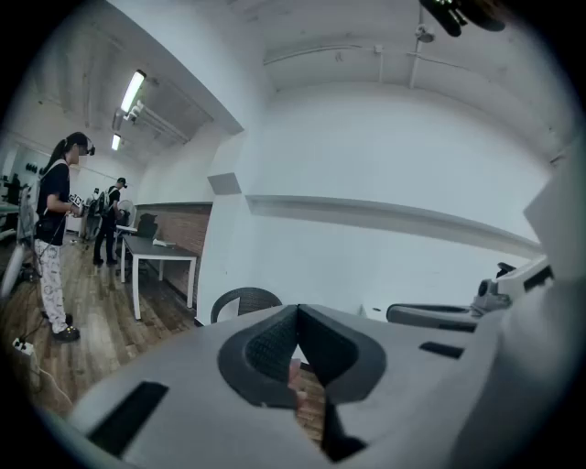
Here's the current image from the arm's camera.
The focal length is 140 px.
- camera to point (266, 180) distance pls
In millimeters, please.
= 1129
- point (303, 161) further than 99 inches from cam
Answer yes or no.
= No.
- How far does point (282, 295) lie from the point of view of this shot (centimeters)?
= 110.8
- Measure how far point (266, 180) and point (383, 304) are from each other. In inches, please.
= 53.4
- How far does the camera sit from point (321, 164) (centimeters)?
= 98.9
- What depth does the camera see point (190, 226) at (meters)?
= 1.700
